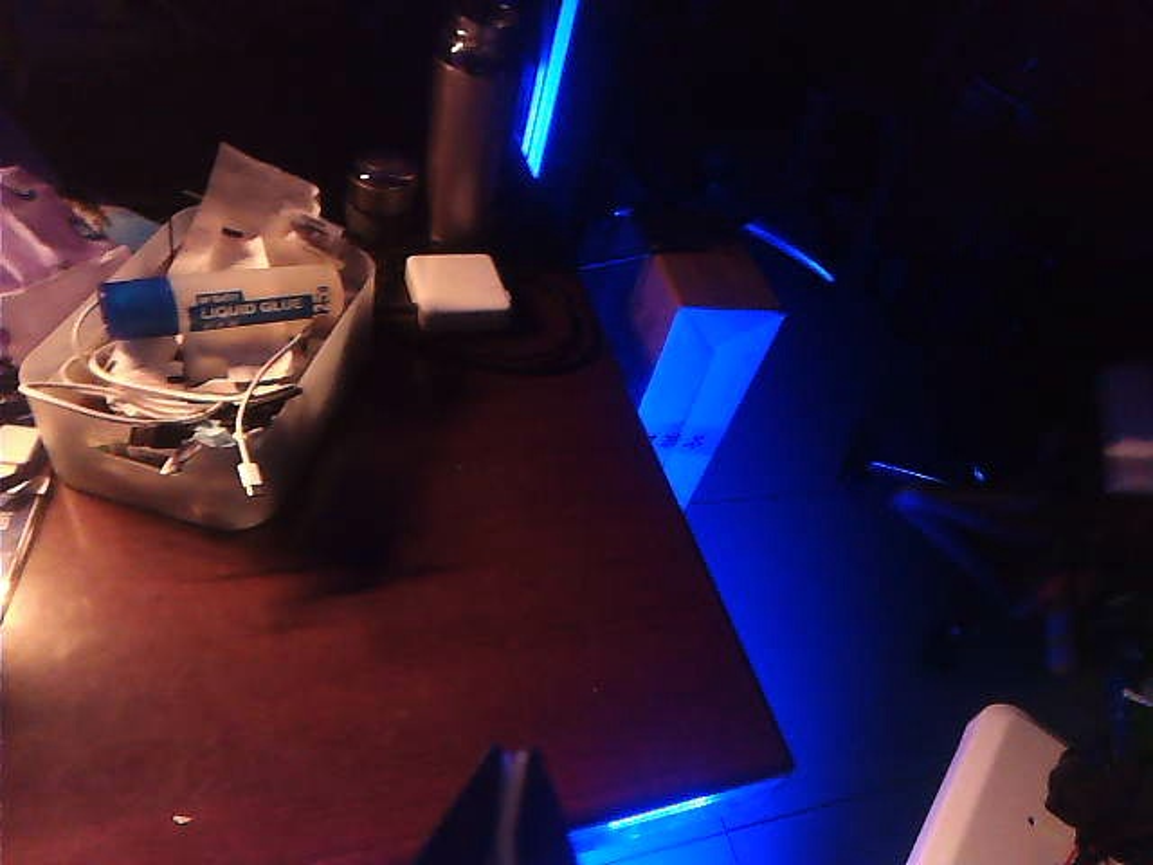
The white power adapter seen at column 458, row 292 and the blue cap: which is further from the camera? Tell me briefly.
My answer is the white power adapter.
More than 0.06 m wide: is that true of the white power adapter seen at column 458, row 292? (yes/no)
Yes
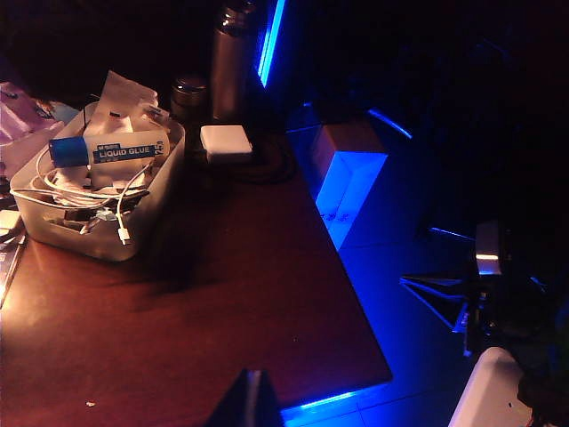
The white power adapter seen at column 226, row 142 and the blue cap: which is further from the camera? Tell me briefly.
My answer is the white power adapter.
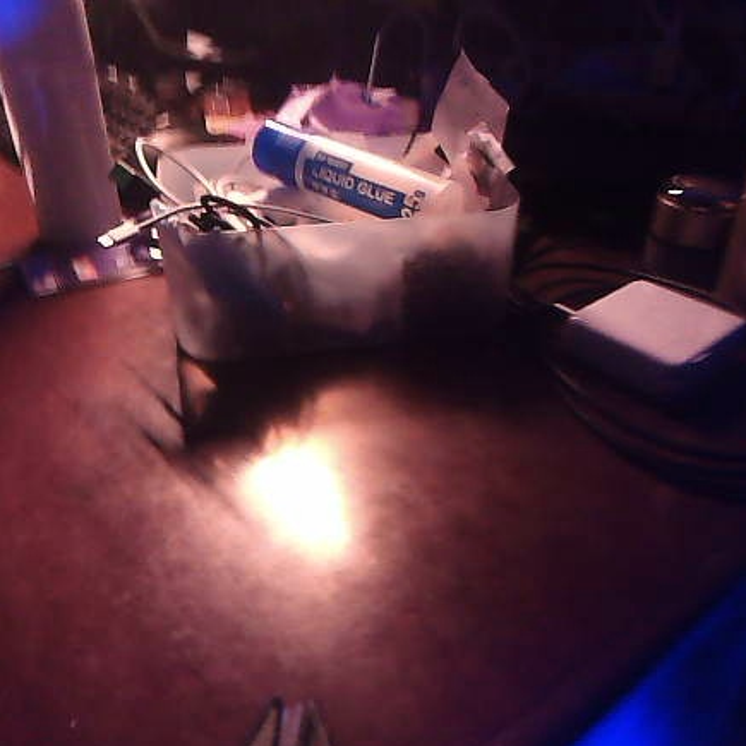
The blue cap and the white power adapter: which is further from the camera? Tell me briefly.
My answer is the blue cap.
